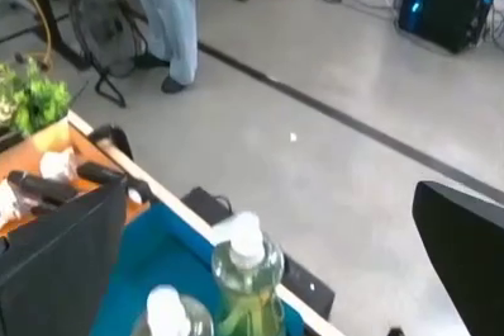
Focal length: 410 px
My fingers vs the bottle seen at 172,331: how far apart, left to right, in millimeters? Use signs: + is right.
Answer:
-56
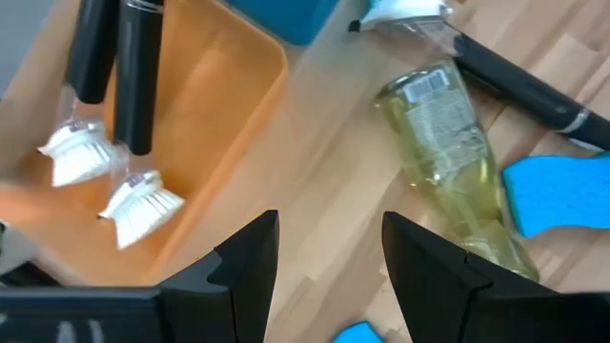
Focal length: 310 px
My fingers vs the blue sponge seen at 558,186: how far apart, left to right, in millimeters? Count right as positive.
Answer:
212
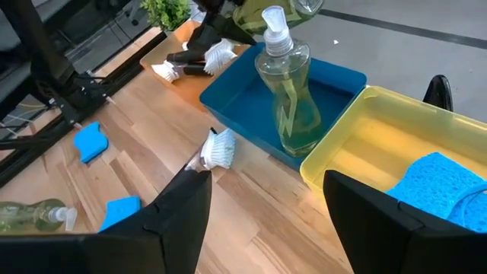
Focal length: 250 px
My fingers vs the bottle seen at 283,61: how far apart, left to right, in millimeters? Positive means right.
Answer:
26
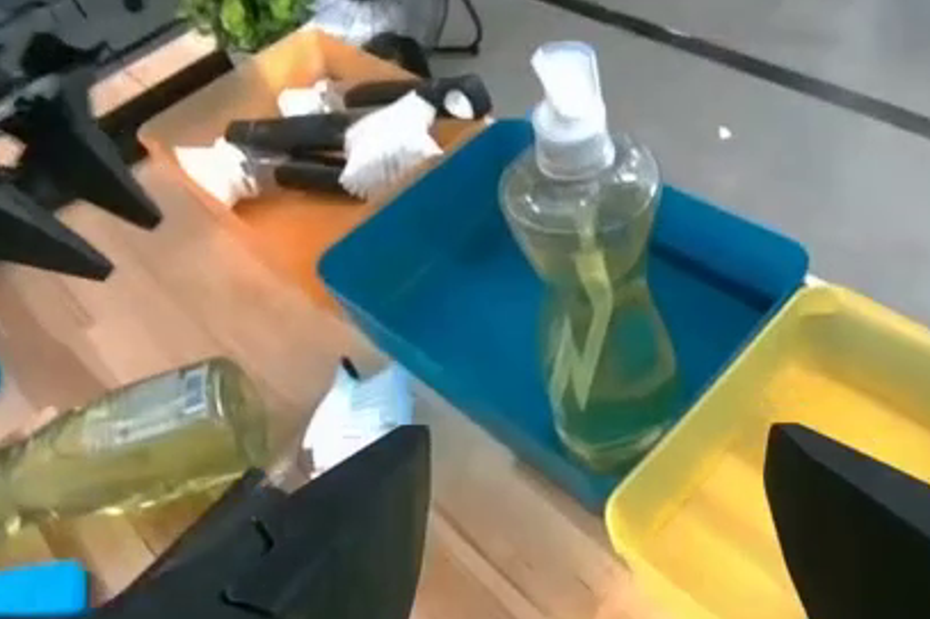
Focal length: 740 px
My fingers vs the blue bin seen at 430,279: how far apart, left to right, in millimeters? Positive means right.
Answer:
-92
